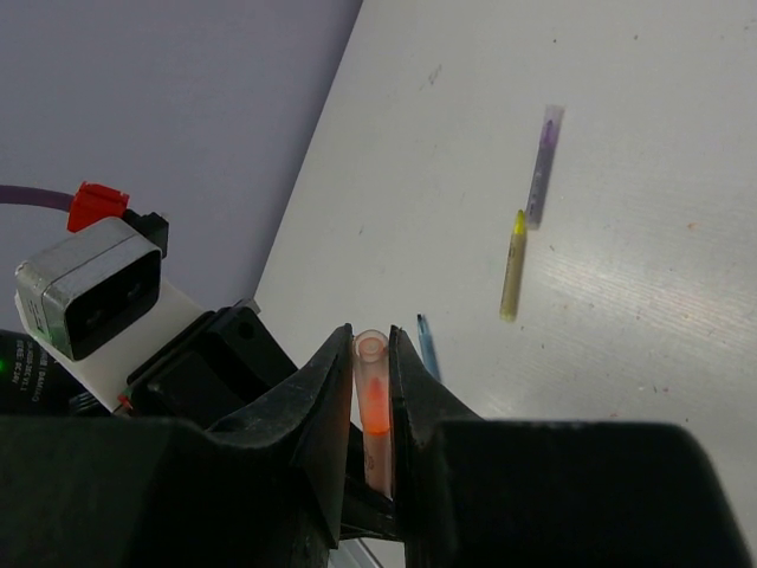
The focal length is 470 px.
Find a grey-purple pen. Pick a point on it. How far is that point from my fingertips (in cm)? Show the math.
Where the fingertips would meet: pixel (371, 339), depth ≈ 14.9 cm
Grey-purple pen: pixel (552, 115), depth ≈ 44.2 cm
Forward = object depth - fingertip depth = 44.2 - 14.9 = 29.3 cm
Right of the fingertips ≈ 16.3 cm
Down from the fingertips ≈ -17.7 cm
Distance = √(forward² + right² + down²) = √(29.3² + 16.3² + (-17.7)²) = 37.9 cm
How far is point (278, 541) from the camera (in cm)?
6.3
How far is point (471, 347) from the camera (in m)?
0.45
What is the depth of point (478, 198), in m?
0.49
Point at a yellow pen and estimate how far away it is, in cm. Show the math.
Pixel: (509, 308)
Edge pixels: (507, 319), (521, 210)
Size in pixels = √((521 - 507)² + (319 - 210)²) = 110 px
Physical size ≈ 10.4 cm
Distance = focal length · physical size / size in pixels = 470 · 10.4 / 110 = 44.4 cm
